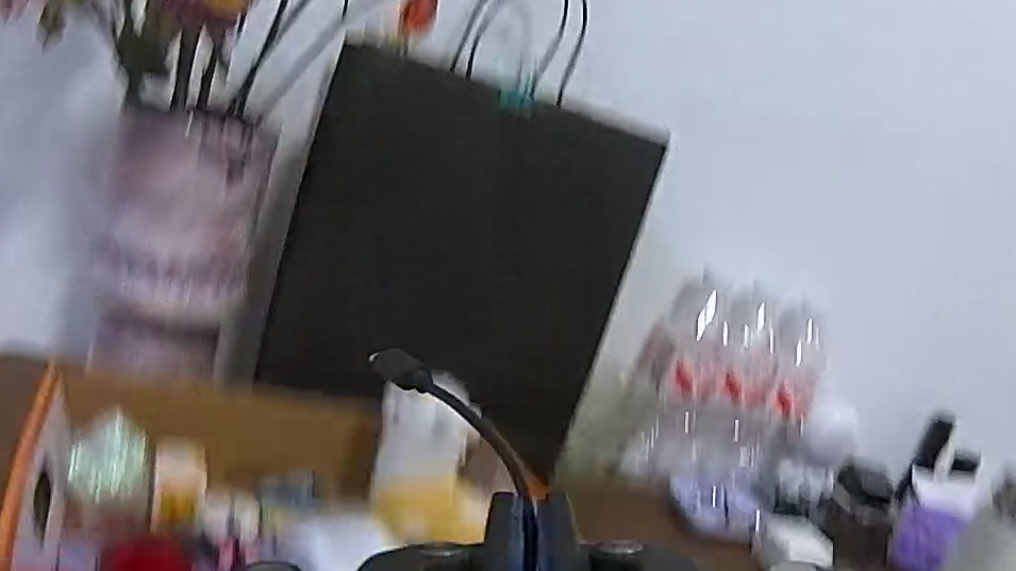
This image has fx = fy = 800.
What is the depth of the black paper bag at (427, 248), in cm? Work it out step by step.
Real size ≈ 25.0 cm
Edge pixels: (295, 206), (611, 306)
Apparent size = √((611 - 295)² + (306 - 206)²) = 331 px
Distance from the camera = focal length × real size / apparent size = 800 × 25.0 / 331 = 60.4 cm
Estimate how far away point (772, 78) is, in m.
0.708
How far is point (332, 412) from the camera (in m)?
0.547
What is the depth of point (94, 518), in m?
0.410
